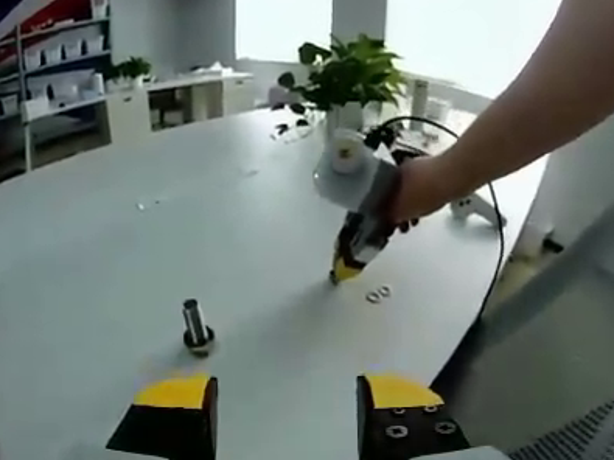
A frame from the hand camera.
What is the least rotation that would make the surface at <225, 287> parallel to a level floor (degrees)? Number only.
0
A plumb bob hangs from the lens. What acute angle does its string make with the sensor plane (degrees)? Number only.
32
